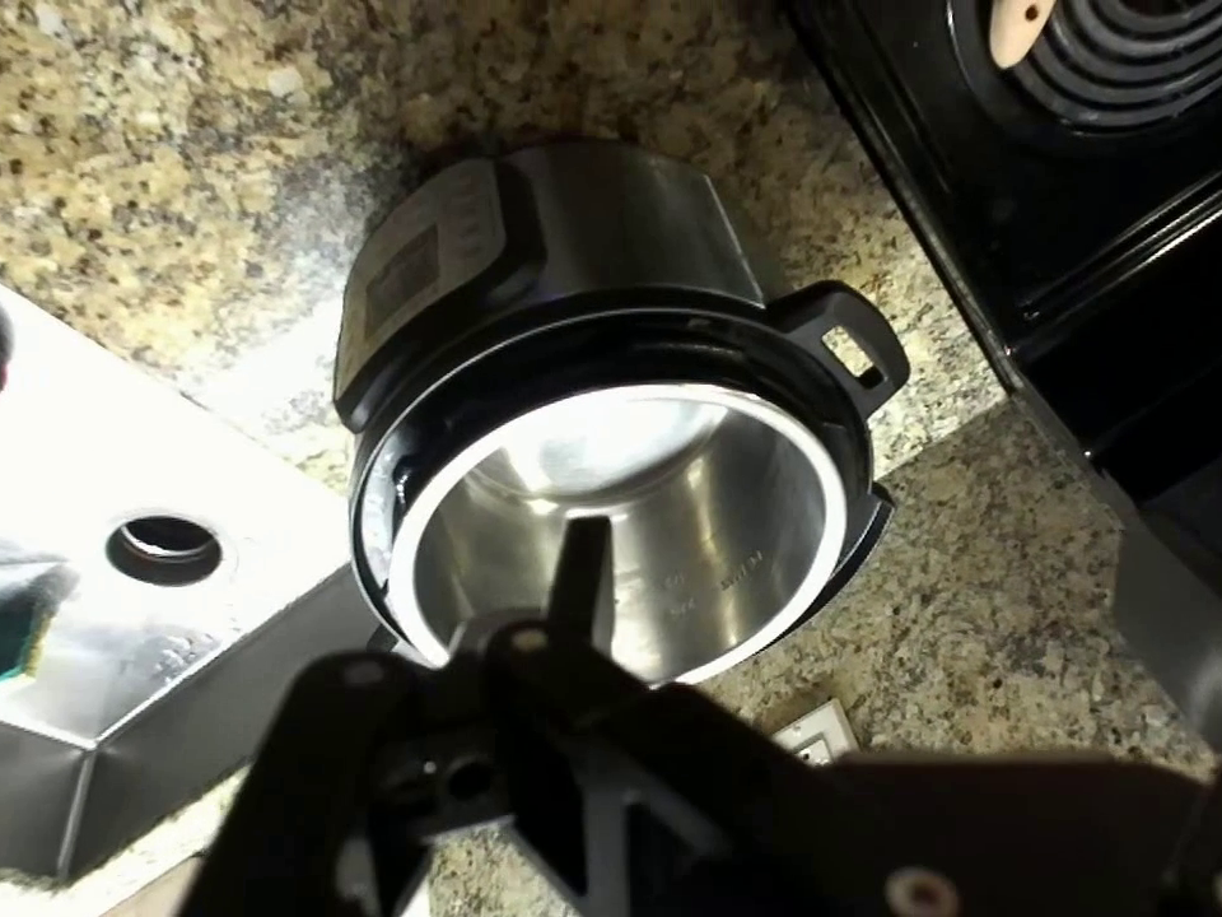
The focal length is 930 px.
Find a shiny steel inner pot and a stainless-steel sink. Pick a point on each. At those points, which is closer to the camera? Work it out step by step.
Shiny steel inner pot: pixel (704, 559), depth ≈ 49.0 cm
Stainless-steel sink: pixel (195, 688), depth ≈ 89.9 cm
Compare the depths: 49.0 < 89.9
Answer: shiny steel inner pot
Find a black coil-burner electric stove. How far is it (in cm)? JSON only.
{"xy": [1214, 229], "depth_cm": 54.5}
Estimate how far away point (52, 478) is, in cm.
73.0
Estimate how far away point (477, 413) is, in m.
0.349
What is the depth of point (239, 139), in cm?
45.4
